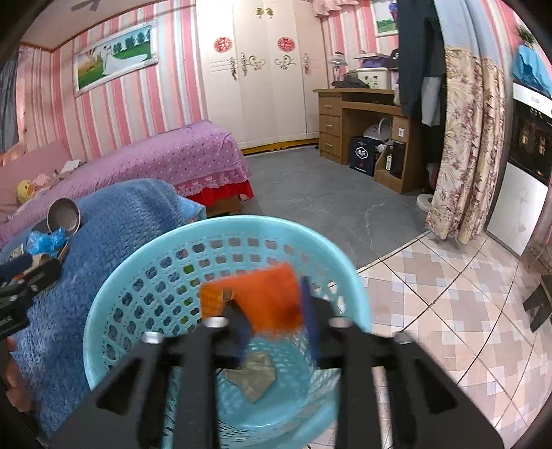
Which of the two, the blue basket near <114, 297> or the spot at <365, 63>, is further from the camera? Answer: The spot at <365, 63>.
What depth would a depth sensor at the camera report for the spot at <195, 88>? Answer: 225.3 centimeters.
Going by depth from the camera, is the spot at <244, 225> the nearer one relative to the spot at <371, 262>? Write 1 for yes and 0 for no. Answer: 1
Could you estimate how far the spot at <434, 253> is from the camera? Answer: 81.8 centimeters.
Estimate the camera's range to the spot at <336, 270>. Answer: 17.4 centimeters.
